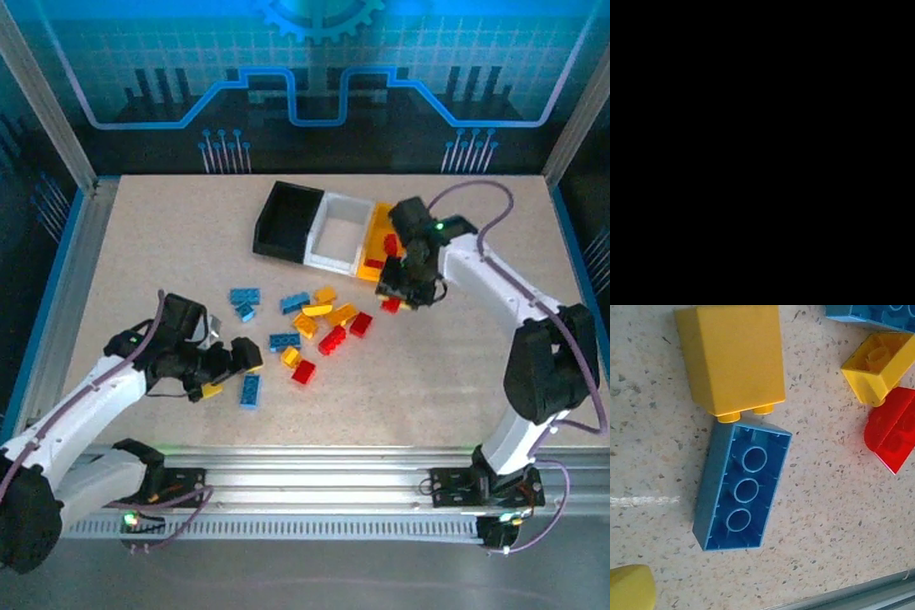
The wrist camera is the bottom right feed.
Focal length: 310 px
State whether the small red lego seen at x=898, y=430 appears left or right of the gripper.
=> right
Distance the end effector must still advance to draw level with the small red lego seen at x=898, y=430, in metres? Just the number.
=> 0.123
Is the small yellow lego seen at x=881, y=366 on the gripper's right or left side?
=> right
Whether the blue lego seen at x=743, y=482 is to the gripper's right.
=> no
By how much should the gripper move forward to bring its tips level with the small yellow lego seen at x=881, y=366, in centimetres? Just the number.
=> 11.0
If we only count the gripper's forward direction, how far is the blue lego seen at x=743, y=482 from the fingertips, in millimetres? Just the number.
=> 66
